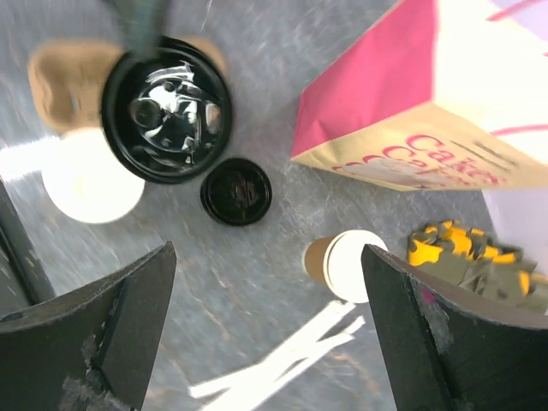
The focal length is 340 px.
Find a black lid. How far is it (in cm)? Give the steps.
Position in the image: (236, 190)
Edges: (213, 217), (261, 169)
Size in pixels = sqrt((261 - 213)^2 + (217 - 169)^2) = 68 px
Real size ≈ 9.0 cm
Depth = focal length * real size / size in pixels = 340 * 9.0 / 68 = 45.0 cm
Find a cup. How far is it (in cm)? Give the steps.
Position in the image: (331, 260)
Edges: (331, 289), (354, 230)
Size in pixels = sqrt((354 - 331)^2 + (289 - 230)^2) = 63 px
Real size ≈ 7.7 cm
Depth = focal length * real size / size in pixels = 340 * 7.7 / 63 = 41.6 cm
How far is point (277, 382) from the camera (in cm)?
46.2
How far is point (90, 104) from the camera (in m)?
0.406
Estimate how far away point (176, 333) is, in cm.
42.9
